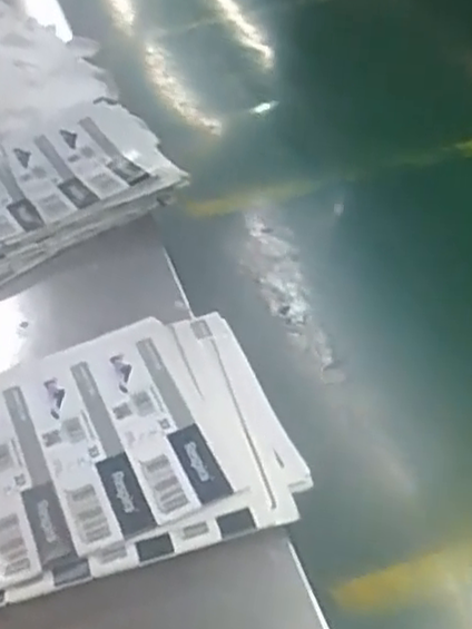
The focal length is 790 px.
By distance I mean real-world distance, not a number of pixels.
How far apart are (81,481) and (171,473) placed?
0.050 metres

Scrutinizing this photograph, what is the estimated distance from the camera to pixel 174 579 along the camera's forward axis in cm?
38.3

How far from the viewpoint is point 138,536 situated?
400 millimetres

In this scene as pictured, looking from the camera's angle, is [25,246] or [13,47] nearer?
[25,246]

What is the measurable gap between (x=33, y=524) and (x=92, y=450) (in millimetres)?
54

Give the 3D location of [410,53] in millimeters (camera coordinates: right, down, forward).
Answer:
(256, -386, 1205)

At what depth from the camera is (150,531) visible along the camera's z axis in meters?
0.401

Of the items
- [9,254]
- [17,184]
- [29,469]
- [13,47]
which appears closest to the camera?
[29,469]

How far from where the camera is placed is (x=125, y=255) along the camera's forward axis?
586mm

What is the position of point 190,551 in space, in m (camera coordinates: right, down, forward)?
(-0.023, 0.119, 0.395)

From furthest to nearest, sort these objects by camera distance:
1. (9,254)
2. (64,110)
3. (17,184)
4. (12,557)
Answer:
(64,110) → (17,184) → (9,254) → (12,557)

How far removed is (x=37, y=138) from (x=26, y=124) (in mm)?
26

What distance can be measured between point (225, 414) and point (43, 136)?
13.18 inches

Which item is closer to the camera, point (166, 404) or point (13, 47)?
point (166, 404)

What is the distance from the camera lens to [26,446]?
44.3cm

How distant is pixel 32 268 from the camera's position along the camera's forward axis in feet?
1.853

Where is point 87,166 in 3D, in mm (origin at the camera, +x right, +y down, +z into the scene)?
(-121, -119, 633)

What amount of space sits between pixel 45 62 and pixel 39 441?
17.62 inches

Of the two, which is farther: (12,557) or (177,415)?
(177,415)

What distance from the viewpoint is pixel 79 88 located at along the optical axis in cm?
73.0

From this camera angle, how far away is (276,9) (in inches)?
57.20

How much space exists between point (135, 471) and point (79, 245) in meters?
0.214

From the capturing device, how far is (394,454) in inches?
38.88
